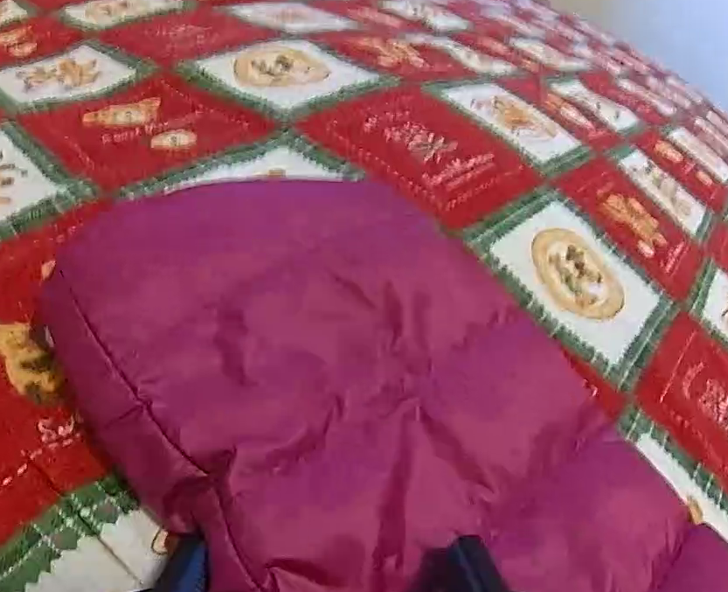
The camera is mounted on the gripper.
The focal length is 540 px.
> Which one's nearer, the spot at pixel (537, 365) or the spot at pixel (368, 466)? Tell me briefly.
The spot at pixel (368, 466), by the look of it.
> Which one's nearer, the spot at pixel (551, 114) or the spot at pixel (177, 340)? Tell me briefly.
The spot at pixel (177, 340), by the look of it.
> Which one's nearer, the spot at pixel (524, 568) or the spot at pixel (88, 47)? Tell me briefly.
The spot at pixel (524, 568), by the look of it.
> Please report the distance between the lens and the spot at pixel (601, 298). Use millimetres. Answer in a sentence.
The spot at pixel (601, 298) sits about 218 mm away.
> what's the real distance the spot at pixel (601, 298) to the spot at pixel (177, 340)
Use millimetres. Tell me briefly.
Estimated: 178 mm.
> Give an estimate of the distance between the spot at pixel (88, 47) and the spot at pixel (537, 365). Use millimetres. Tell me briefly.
About 308 mm apart.
